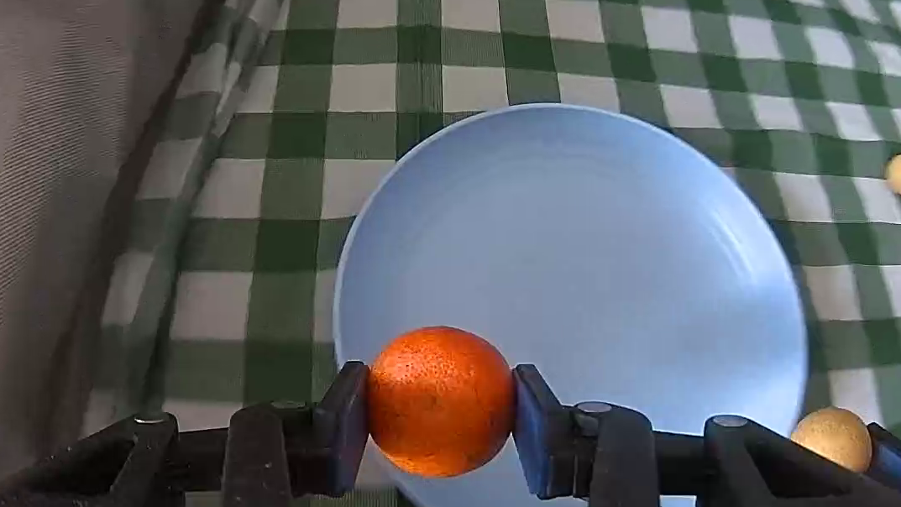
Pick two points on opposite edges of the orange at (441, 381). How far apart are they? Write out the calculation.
True size ≈ 3.3 cm
Opposite edges: (441, 326), (441, 476)
Size in pixels = 476 − 326 = 150 px
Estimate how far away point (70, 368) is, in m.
0.201
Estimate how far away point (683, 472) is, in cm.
8.9
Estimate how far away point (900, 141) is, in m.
0.327
